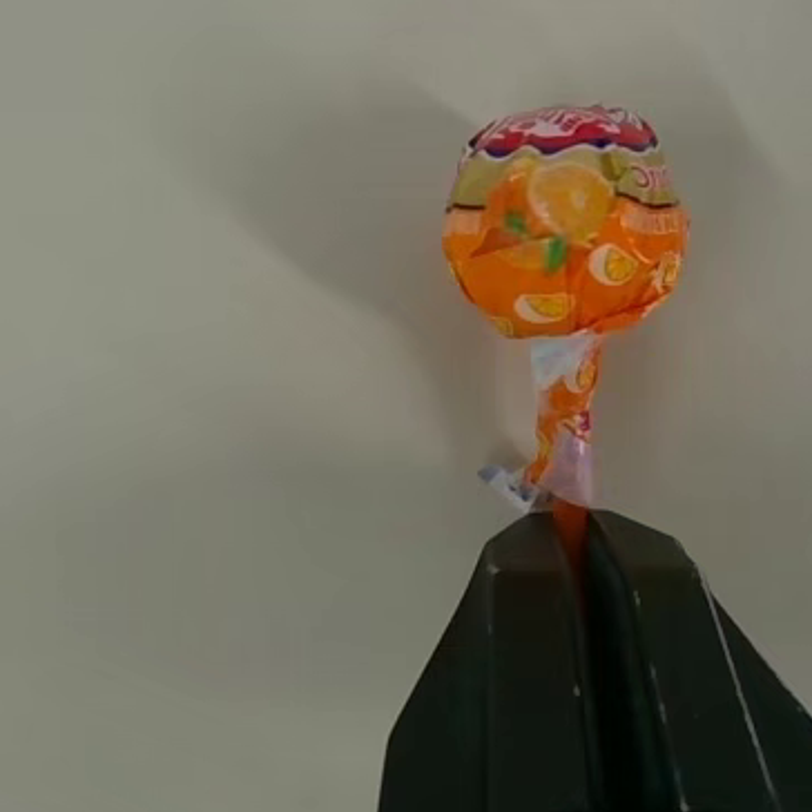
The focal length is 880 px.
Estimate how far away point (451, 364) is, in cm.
10.5
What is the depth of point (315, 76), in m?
0.099
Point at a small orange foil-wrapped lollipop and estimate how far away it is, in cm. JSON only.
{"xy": [565, 219], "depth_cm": 8.8}
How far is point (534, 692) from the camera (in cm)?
6.5
